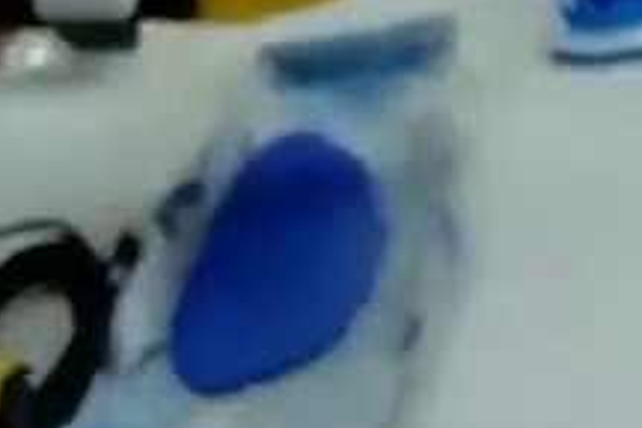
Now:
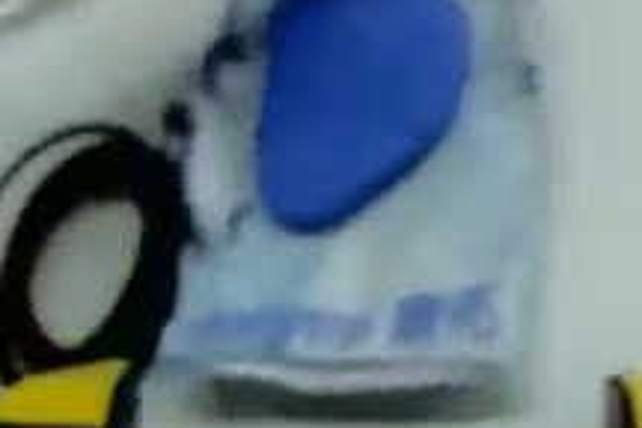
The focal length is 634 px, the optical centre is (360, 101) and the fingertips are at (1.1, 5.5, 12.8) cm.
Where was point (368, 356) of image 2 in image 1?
out of view
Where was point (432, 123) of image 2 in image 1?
[321, 335]
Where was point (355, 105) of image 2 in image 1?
[264, 293]
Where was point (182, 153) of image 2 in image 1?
[121, 280]
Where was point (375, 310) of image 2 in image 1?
out of view
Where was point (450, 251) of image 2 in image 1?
out of view
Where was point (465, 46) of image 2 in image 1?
[373, 269]
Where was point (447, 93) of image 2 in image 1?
[342, 312]
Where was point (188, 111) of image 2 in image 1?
[139, 244]
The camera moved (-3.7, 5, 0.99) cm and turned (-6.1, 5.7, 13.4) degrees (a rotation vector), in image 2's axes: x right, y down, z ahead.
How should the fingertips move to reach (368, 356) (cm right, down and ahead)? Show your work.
In image 1: out of view, so can't triangulate
Depth by eye ≈ 14.2 cm
Right of the camera ≈ 0.2 cm
Down from the camera ≈ 6.1 cm
From the fingertips = (right, down, depth) - fingertips = (0.2, 6.1, 14.2) - (1.1, 5.5, 12.8) = (-0.9, 0.6, 1.4) cm
Between the fingers? maybe
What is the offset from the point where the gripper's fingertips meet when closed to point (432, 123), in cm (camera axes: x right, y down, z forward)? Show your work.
In image 1: (321, 335)
Lens distortion: too large to triangulate
Depth by eye ≈ 18.1 cm
Right of the camera = (x - centre x) · depth / focal length = (432 - 360) · 18.1 / 634 = 2.1 cm
Down from the camera = (y - centre y) · depth / focal length = (123 - 101) · 18.1 / 634 = 0.6 cm
From the fingertips = (right, down, depth) - fingertips = (2.1, 0.6, 18.1) - (1.1, 5.5, 12.8) = (1.0, -4.9, 5.3) cm
Between the fingers? no
